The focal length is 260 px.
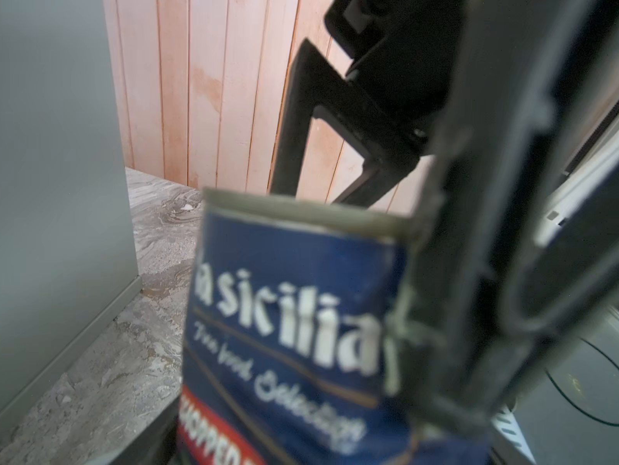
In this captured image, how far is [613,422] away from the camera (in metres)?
0.337

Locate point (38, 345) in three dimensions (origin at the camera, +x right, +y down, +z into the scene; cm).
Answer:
(-21.0, 8.2, 20.5)

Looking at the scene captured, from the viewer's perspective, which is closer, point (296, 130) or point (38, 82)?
point (296, 130)

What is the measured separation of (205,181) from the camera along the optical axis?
0.621 m

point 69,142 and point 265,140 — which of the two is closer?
point 69,142

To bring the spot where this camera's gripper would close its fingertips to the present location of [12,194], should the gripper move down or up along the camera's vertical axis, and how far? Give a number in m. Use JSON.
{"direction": "up", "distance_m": 0.075}

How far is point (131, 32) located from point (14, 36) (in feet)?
1.519

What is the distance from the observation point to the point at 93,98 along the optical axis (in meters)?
0.197

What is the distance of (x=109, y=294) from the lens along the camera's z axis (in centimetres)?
26.9

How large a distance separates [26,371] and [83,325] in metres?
0.049

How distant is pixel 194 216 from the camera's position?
46.8cm

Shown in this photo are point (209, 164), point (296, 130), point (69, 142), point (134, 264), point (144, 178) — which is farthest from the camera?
point (209, 164)

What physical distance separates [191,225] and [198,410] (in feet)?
1.406

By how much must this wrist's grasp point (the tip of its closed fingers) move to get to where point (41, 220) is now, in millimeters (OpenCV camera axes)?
(-185, -61, 90)

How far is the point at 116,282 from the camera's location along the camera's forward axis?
27.6 cm

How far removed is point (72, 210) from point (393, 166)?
0.773 feet

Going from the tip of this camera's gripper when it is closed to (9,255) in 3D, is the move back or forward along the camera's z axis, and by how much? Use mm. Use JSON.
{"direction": "forward", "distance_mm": 76}

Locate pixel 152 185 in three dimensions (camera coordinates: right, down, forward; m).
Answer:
(-0.302, -0.083, 0.511)

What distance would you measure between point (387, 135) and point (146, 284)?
337mm

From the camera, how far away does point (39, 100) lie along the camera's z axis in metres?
0.163

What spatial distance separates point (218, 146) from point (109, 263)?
378 millimetres

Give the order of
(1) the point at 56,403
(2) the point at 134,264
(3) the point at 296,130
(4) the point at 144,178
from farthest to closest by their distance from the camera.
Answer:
(4) the point at 144,178, (2) the point at 134,264, (1) the point at 56,403, (3) the point at 296,130

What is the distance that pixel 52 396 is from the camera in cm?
22.0

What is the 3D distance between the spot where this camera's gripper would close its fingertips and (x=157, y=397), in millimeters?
219

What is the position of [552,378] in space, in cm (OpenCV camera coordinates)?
(36.4, 20.4, 37.4)

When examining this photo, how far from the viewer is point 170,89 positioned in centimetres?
53.7

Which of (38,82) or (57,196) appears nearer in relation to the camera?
(38,82)
